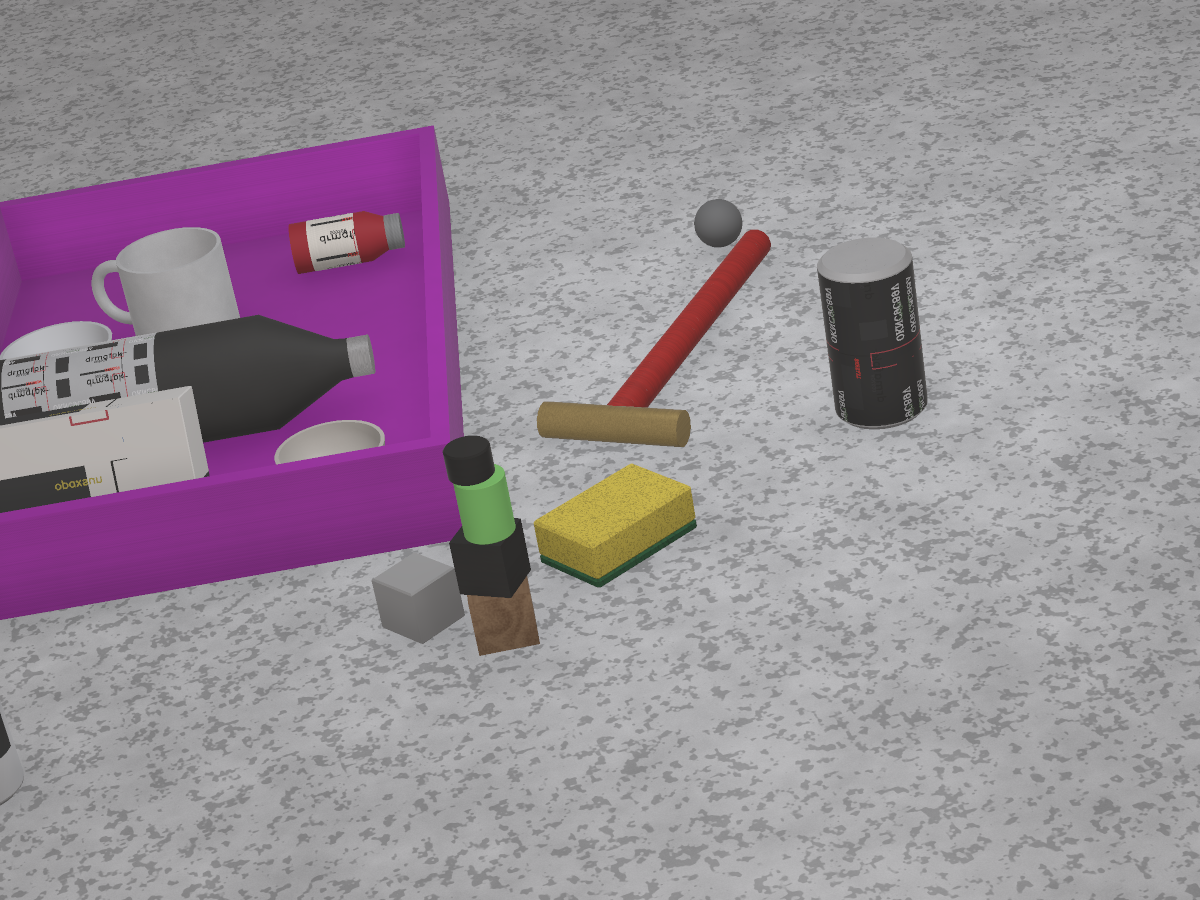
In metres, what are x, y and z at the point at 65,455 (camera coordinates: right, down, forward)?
(-0.370, 0.004, 1.774)

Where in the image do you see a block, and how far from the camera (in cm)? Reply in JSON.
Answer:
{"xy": [490, 564], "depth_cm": 160.3}

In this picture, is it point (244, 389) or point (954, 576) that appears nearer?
point (954, 576)

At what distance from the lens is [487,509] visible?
5.200 ft

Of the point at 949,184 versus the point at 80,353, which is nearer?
the point at 80,353

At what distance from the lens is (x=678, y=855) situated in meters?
1.421

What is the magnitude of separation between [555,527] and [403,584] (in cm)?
11.2

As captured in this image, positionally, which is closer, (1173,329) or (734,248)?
(1173,329)

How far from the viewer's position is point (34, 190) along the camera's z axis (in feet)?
8.151

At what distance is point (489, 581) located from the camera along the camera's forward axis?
1.610 m

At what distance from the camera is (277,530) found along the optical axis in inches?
68.94

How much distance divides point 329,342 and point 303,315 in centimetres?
20.5

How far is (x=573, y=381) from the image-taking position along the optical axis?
1.947 metres

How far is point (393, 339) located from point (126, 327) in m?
0.255

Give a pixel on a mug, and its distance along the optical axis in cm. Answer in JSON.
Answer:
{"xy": [170, 281], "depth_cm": 204.5}

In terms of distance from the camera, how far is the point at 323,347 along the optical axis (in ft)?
6.296

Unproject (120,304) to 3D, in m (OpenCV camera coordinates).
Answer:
(-0.412, -0.125, 2.203)

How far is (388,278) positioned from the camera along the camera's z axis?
7.093ft

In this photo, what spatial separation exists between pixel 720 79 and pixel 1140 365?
74.3cm
